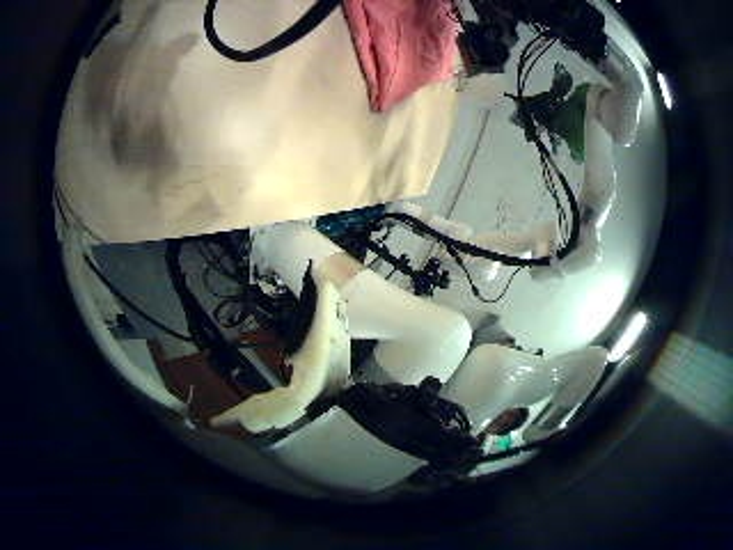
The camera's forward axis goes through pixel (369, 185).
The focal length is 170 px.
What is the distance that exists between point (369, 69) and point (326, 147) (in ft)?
0.420

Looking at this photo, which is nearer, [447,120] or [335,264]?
[335,264]

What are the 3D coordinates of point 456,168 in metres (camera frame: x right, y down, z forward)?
(0.684, -0.135, 1.261)

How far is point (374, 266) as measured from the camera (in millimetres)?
1431

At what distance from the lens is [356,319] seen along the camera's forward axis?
0.154 metres

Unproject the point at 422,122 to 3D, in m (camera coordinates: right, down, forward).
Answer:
(0.160, -0.189, 0.489)

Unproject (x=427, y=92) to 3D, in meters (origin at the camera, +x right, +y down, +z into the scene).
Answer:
(0.162, -0.259, 0.434)

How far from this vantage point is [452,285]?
1222 millimetres

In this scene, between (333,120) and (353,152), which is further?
(353,152)

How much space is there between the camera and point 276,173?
18.6 centimetres

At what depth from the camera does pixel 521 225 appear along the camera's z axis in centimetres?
101.3

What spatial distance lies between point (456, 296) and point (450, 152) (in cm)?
119.6

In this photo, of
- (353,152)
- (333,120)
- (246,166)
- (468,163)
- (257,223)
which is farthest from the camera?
(468,163)

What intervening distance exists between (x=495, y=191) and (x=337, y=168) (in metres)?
1.312

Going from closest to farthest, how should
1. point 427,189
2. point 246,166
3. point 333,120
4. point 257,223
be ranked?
point 246,166, point 257,223, point 333,120, point 427,189

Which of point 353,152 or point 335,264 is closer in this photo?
point 335,264

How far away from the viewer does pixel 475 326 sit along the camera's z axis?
1094 millimetres

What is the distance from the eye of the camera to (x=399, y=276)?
5.057 ft

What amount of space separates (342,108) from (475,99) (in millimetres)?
741

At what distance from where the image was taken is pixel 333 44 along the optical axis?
0.167 m

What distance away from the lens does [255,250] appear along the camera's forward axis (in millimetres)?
223

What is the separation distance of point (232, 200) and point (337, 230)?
0.316 metres

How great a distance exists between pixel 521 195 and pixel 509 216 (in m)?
0.177
